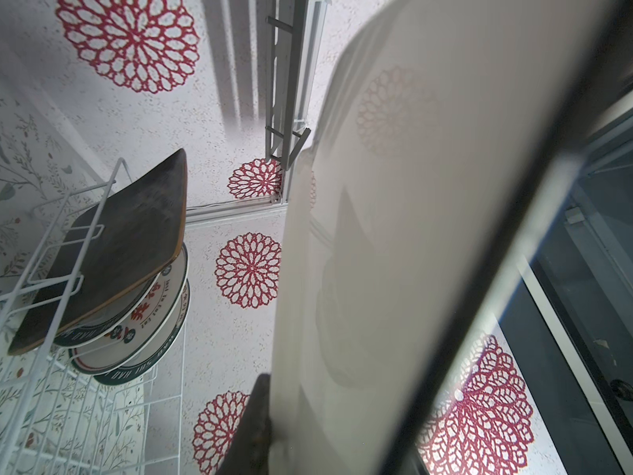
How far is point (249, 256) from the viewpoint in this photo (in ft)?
2.497

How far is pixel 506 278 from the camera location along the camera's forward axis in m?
0.080

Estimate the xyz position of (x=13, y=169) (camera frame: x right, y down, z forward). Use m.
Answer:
(-0.379, -0.080, 0.295)

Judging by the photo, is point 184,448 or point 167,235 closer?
point 167,235

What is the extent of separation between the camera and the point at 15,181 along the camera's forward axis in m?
0.294

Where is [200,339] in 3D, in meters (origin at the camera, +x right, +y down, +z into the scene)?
(-0.303, 0.245, 0.662)

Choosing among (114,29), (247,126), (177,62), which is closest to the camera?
(114,29)

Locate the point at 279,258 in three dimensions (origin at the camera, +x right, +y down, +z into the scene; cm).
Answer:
(-11.6, 5.7, 77.5)

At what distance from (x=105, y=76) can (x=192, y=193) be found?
0.333 m

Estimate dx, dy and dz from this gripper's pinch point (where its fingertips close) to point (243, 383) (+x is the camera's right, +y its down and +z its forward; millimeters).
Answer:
(-175, 287, 552)

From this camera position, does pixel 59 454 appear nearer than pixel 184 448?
Yes

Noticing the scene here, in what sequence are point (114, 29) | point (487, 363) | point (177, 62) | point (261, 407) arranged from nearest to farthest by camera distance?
point (261, 407) → point (114, 29) → point (177, 62) → point (487, 363)

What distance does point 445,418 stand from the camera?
2.360 feet

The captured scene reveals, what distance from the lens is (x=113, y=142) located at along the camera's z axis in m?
0.480

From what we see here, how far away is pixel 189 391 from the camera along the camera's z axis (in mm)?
616

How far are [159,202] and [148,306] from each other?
0.155 meters

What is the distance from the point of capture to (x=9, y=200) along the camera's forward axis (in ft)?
0.924

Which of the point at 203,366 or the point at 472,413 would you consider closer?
the point at 203,366

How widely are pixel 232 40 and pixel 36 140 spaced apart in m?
0.314

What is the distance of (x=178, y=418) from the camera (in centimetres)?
58.0

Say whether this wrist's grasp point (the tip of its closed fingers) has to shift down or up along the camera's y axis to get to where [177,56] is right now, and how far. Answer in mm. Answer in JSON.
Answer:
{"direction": "up", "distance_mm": 310}

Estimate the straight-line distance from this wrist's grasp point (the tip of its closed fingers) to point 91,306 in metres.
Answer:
0.229

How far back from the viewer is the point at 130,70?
0.382 metres

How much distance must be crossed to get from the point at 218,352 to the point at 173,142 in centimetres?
48.0

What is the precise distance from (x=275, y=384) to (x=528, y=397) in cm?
97.6

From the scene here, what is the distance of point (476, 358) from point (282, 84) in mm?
833

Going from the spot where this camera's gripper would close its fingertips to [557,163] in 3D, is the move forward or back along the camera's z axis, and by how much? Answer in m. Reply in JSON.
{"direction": "back", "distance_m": 0.022}
